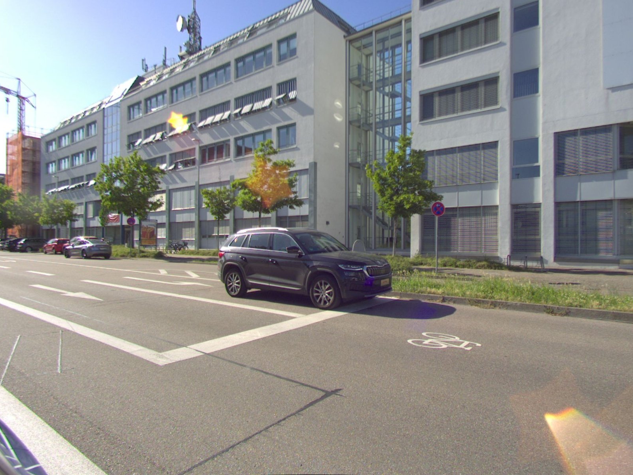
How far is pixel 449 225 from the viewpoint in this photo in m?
23.8

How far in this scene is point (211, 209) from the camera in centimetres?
3799

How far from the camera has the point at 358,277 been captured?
7.71 m

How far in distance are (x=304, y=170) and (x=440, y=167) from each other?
1076 cm

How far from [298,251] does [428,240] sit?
703 inches

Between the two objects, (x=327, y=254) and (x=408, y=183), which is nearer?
(x=327, y=254)

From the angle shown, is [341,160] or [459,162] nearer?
[459,162]

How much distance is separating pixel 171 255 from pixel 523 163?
28160 mm

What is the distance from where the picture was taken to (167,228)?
42.6 meters

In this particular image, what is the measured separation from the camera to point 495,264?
18.3 m

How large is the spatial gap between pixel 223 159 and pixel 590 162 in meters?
28.5

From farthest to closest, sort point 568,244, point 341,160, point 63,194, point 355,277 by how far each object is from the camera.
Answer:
1. point 63,194
2. point 341,160
3. point 568,244
4. point 355,277

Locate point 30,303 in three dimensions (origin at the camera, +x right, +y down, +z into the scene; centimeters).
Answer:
(-667, 148, 916)

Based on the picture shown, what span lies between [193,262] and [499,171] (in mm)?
19728

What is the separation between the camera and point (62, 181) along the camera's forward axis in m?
61.5

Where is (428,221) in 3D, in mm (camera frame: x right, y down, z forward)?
(6979, -936, 24656)

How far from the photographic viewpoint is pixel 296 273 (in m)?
8.46

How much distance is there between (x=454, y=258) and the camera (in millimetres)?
23383

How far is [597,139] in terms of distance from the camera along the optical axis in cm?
1941

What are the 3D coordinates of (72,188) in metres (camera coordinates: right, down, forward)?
(-36.08, -7.00, 58.06)

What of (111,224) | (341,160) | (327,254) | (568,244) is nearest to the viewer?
(327,254)

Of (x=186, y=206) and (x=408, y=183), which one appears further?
(x=186, y=206)

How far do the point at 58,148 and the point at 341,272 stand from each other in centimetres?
7080
